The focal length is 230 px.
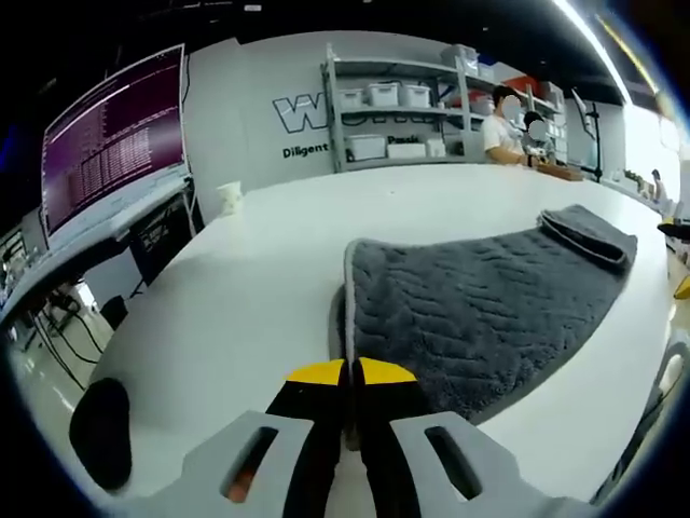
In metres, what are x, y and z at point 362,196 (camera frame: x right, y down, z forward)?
(0.032, -0.148, 0.533)

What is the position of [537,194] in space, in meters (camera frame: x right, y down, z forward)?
(0.528, -0.180, 0.461)

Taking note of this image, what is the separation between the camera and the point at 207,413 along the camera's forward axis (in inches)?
3.91

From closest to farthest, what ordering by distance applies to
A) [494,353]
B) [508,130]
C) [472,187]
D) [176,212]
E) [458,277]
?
[494,353], [458,277], [472,187], [508,130], [176,212]

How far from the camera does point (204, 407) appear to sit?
103 millimetres

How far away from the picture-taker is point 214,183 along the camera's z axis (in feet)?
7.196

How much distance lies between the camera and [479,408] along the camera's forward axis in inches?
3.16

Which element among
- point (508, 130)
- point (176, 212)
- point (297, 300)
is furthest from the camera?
point (176, 212)

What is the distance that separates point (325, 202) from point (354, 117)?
242.9cm

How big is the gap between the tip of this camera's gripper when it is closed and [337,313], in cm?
5.6

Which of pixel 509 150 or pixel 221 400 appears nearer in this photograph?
pixel 221 400

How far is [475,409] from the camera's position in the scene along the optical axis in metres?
0.080

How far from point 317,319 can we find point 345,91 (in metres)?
2.408

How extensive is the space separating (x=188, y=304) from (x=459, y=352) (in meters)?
0.266

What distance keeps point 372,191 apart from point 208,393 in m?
0.556

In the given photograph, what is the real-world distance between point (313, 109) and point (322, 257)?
265.9cm

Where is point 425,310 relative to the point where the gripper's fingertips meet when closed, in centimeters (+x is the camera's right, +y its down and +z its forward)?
(5.3, -1.6, 2.0)

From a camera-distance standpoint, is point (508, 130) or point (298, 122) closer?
point (508, 130)

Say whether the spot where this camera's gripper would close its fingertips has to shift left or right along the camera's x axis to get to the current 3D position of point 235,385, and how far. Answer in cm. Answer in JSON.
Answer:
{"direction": "left", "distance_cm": 7.4}

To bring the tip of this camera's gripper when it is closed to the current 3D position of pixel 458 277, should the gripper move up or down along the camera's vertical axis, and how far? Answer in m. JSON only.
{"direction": "up", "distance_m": 0.035}

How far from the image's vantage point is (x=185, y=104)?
65.04 inches

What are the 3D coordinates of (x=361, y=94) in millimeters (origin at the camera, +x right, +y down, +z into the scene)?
(127, -1709, 1932)

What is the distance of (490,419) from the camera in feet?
0.258

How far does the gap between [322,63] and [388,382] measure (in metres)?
3.057

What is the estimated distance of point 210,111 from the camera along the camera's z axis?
6.021ft

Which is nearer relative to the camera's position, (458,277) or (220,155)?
(458,277)

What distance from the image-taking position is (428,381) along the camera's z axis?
0.099 metres
